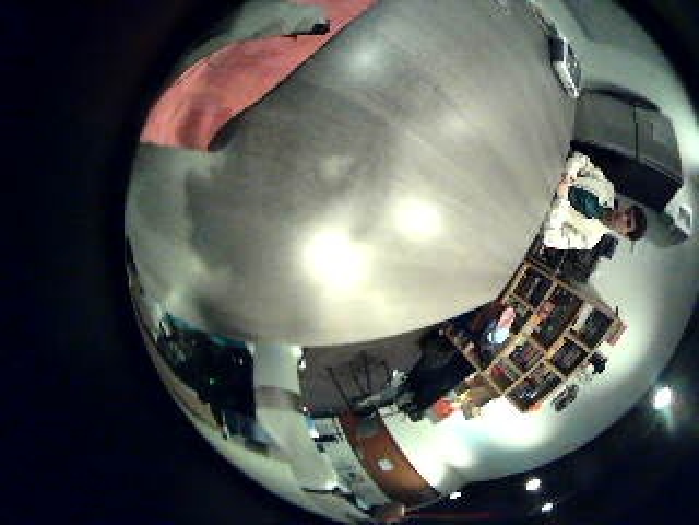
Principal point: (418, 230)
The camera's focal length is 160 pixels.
Prompt: Work out how far the surface at (x=503, y=259) is from the camera's viewpoint. Measure in millimetres. Return JSON.
Response: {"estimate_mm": 368}

Prompt: From the camera's point of view, is the surface at (x=531, y=351) more than 3300 millimeters away? Return JSON.
Response: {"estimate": false}

Prompt: Given the surface at (x=510, y=213) and the surface at (x=512, y=318), return the one closer to the camera. Return JSON.
Response: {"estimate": "surface at (x=510, y=213)"}

Prompt: The surface at (x=531, y=351) and the surface at (x=512, y=318): distance? Measure in millimetres. Return JSON.
Response: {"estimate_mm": 731}

Prompt: Quick one: depth of the surface at (x=496, y=359)? Measure in millimetres. Return JSON.
Response: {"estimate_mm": 1527}

